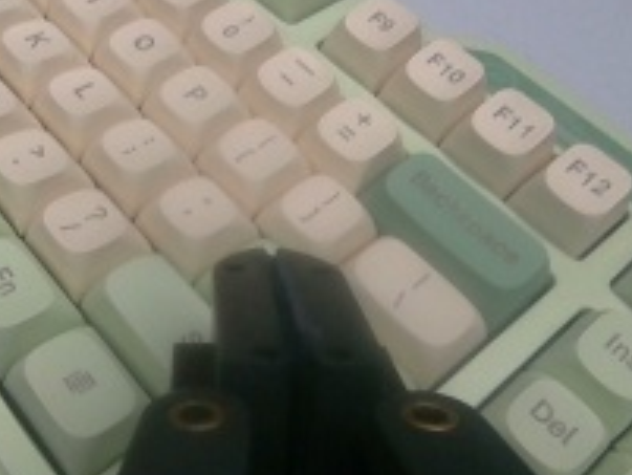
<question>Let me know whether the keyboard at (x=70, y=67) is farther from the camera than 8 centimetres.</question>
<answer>yes</answer>
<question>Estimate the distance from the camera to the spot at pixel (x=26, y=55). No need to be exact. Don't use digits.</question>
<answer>fourteen centimetres</answer>
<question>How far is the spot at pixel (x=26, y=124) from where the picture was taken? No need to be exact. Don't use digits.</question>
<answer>thirteen centimetres</answer>
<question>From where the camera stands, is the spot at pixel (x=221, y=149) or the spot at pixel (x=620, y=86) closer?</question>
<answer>the spot at pixel (x=221, y=149)</answer>
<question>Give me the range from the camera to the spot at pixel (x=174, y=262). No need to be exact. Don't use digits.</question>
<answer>twelve centimetres</answer>
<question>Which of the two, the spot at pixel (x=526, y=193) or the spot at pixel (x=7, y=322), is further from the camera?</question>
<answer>the spot at pixel (x=526, y=193)</answer>
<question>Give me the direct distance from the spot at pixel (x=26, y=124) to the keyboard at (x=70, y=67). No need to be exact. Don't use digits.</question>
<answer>two centimetres</answer>
